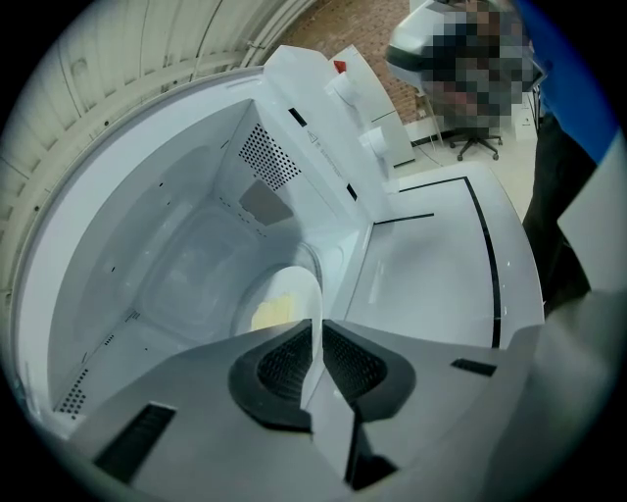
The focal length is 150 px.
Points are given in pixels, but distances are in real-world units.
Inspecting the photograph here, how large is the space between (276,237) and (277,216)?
0.080m

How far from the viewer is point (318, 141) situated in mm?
121

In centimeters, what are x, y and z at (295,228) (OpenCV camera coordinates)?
(-2.9, -3.0, 22.6)

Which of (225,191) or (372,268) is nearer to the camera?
(372,268)

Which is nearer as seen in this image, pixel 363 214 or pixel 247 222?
pixel 363 214

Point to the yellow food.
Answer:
(273,315)

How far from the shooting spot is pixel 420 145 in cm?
137.2

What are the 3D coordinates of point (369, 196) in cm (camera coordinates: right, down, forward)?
(6.7, -6.2, 16.5)

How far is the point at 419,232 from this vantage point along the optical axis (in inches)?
6.36

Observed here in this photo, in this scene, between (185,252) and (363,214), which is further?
(185,252)

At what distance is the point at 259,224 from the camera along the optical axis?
0.876 ft

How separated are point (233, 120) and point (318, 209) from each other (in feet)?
0.399

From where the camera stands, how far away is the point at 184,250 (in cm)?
22.2

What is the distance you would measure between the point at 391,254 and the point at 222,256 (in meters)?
0.297

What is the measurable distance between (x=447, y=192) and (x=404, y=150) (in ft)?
5.099

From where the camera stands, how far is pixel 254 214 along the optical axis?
241mm

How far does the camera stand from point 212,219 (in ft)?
0.841

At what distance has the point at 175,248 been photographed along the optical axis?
21.2cm
